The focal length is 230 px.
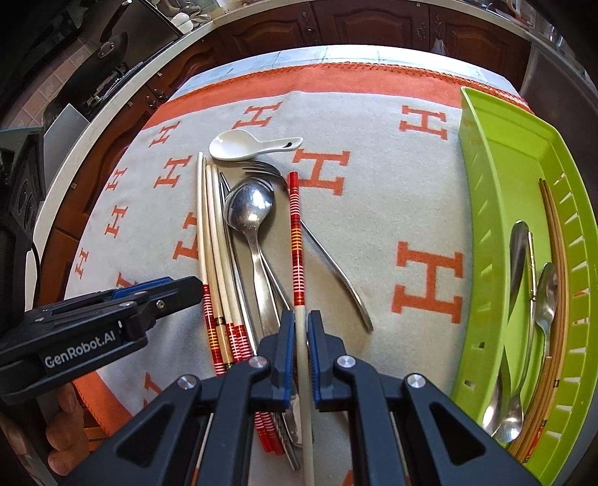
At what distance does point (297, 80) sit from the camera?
22.4 cm

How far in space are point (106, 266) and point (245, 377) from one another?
258mm

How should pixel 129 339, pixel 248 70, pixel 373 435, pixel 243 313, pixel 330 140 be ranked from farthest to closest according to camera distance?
pixel 248 70 → pixel 330 140 → pixel 243 313 → pixel 129 339 → pixel 373 435

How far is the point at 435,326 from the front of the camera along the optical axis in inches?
4.40

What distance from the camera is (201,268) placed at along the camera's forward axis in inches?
6.25

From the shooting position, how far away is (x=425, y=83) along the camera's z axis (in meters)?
0.179

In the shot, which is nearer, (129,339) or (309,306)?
(129,339)

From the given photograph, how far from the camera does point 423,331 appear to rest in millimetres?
113

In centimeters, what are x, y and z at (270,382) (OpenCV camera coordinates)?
(-1.0, 4.5, 7.3)

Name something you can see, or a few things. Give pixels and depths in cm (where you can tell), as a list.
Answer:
- white ceramic soup spoon [247, 146]: 18.9 cm
- lime-green slotted plastic tray [497, 157]
- fork [262, 166]: 18.0 cm
- steel tablespoon [249, 208]: 15.7 cm

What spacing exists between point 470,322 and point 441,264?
1.61 inches

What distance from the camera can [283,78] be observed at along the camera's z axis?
23.6cm

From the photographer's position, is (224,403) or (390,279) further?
(390,279)

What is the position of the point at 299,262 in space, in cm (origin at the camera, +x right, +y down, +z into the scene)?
(0.0, 0.3, 13.3)

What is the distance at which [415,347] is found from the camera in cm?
11.1

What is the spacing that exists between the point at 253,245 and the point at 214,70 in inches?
18.11

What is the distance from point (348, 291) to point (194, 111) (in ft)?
1.090

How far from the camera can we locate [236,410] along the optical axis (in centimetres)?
5.5
